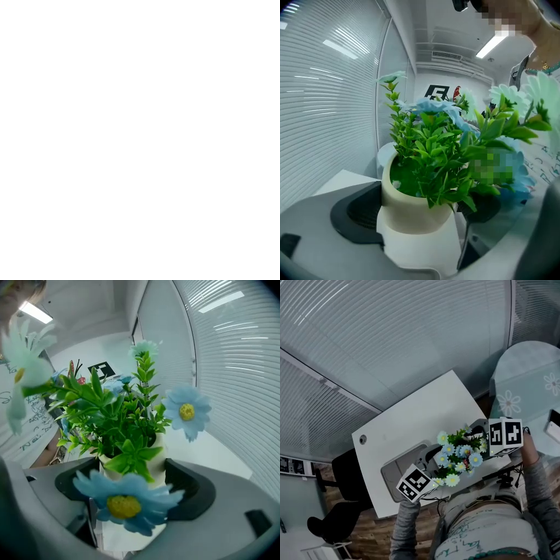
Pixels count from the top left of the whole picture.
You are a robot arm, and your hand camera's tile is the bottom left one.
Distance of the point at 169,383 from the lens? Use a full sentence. The point at 169,383 lies at roughly 88.7 cm from the camera.
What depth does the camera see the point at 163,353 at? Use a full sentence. The depth at the point at 163,353 is 79.7 cm.
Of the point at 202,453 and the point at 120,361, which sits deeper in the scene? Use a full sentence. Ranking the point at 202,453 and the point at 120,361 by depth, the farther comes out as the point at 120,361.
